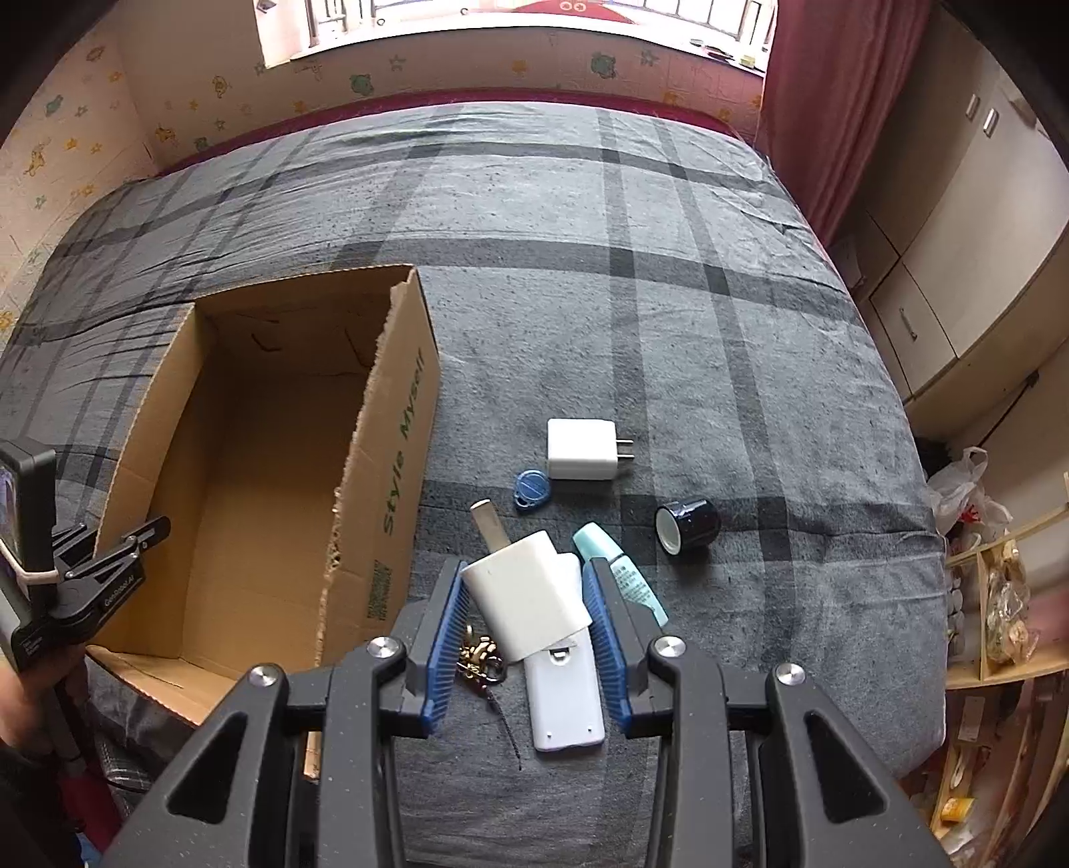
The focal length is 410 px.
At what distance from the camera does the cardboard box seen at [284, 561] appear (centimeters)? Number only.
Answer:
27.3
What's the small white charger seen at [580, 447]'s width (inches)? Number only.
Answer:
2.1
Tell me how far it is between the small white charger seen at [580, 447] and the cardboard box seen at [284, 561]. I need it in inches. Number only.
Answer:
9.6
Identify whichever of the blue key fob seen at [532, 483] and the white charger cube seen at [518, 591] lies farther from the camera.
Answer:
blue key fob
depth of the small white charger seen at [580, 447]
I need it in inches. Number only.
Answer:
11.7
